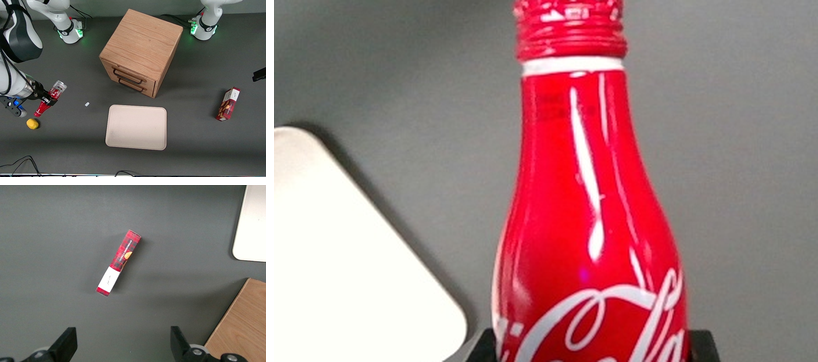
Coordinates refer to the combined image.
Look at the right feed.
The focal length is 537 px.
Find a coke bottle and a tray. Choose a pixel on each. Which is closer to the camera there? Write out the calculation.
Coke bottle: pixel (592, 297), depth ≈ 12.4 cm
Tray: pixel (285, 283), depth ≈ 50.6 cm
Depths: 12.4 < 50.6
Closer: coke bottle
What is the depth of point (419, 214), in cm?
50.2
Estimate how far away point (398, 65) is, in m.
0.48
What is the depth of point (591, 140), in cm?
12.9
